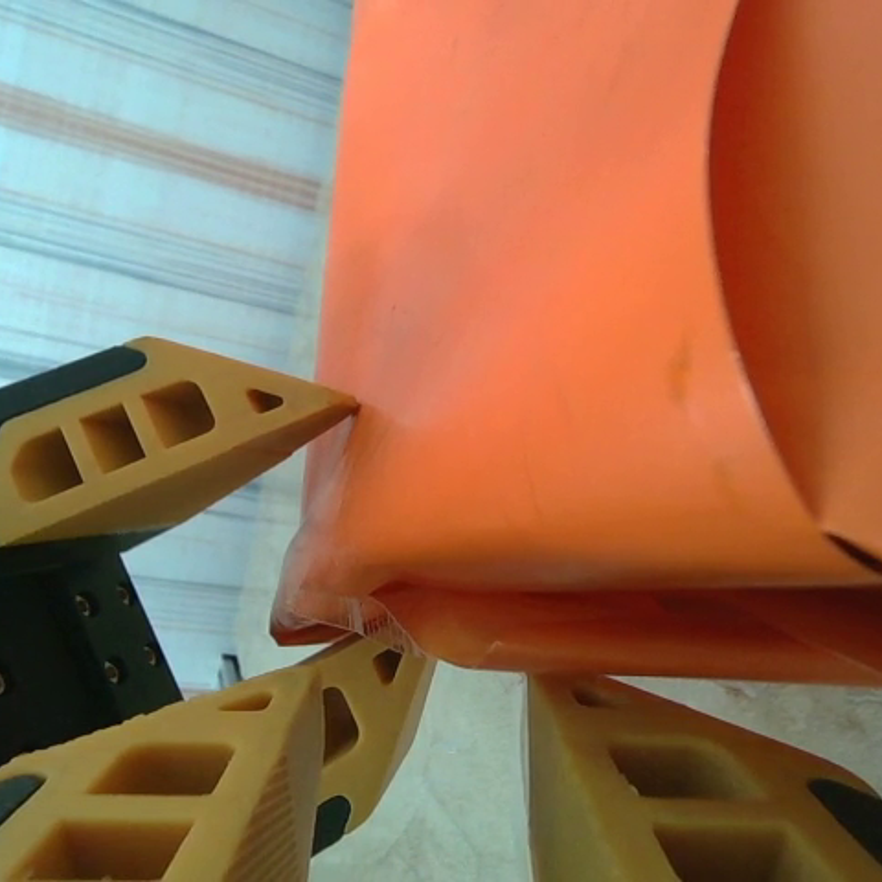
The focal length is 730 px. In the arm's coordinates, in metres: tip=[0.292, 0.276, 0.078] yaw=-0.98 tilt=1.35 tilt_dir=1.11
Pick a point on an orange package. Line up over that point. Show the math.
Orange package: pixel (667, 304)
Where the gripper would land: (808, 733)
Offset right in the image ≈ 0.062 m (as if seen from straight overhead; perspective puts the point's pixel left of the landing spot)
Offset up in the image ≈ 0.012 m
Image right, in the arm's axes = (cos(yaw), sin(yaw)) = (cos(-0.98), sin(-0.98)) = (0.557, -0.830)
Image up, in the arm's axes = (-sin(yaw), cos(yaw)) = (0.830, 0.557)
Move = offset right × image right + offset up × image up = 0.062 × (0.557, -0.830) + 0.012 × (0.830, 0.557) = (0.044, -0.045) m
Target = tip + move = (0.292, 0.276) + (0.044, -0.045) = (0.336, 0.231) m
Length of the move = √(0.044² + (-0.045)²) = 0.063 m
Lined up to begin with (within 0.02 m)? 0.063 ≥ 0.02, so no
